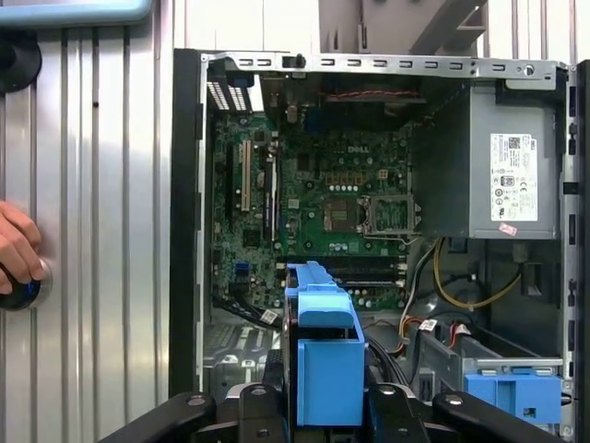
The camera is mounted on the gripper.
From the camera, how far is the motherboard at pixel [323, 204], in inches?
18.1 inches

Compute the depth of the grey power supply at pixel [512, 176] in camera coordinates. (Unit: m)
0.323 metres

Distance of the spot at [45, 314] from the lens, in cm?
46.8 centimetres

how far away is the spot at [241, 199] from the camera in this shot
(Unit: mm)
453 millimetres

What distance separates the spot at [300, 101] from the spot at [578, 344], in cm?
34.4 centimetres

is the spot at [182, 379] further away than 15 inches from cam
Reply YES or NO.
NO

